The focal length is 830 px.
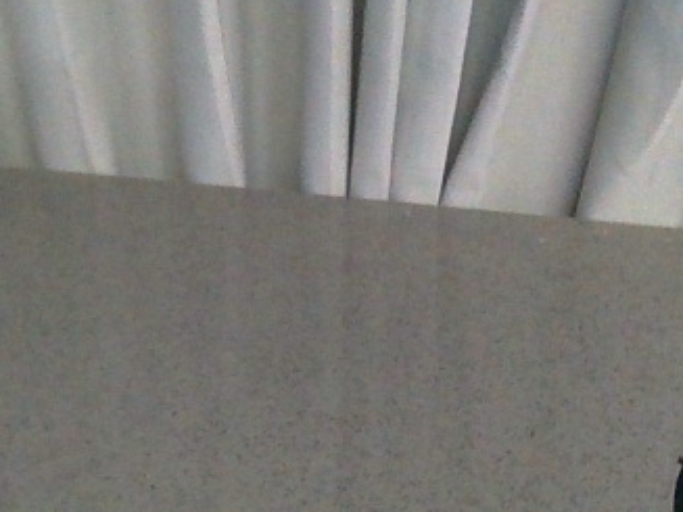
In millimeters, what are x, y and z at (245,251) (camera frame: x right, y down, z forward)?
(-72, -3, 614)

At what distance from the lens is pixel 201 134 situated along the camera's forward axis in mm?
689

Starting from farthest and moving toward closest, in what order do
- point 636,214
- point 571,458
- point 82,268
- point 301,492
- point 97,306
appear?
point 636,214, point 82,268, point 97,306, point 571,458, point 301,492

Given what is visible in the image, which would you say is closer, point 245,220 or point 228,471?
point 228,471

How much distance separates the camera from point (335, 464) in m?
0.426

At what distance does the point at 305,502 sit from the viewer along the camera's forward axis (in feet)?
1.323

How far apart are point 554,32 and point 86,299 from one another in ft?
1.219

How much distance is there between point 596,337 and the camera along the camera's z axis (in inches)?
20.84

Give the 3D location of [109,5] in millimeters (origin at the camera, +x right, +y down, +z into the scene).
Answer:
(-189, -204, 669)

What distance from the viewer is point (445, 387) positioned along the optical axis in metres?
0.483

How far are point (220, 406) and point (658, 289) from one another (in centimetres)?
31.0

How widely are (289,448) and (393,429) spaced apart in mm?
58

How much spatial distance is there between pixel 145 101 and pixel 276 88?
119 mm

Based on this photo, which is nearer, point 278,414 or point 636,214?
point 278,414

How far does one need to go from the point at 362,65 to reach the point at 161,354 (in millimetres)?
269

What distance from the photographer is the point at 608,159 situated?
626 mm

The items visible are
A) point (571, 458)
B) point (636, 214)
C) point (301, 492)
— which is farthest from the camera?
point (636, 214)

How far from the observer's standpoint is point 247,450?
0.432 metres

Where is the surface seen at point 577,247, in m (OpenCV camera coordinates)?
(0.171, -0.006, 0.625)

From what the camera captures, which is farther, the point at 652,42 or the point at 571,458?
the point at 652,42

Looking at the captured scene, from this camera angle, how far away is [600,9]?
587 millimetres

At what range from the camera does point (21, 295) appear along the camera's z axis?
0.552m

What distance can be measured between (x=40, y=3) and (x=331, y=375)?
0.392 m
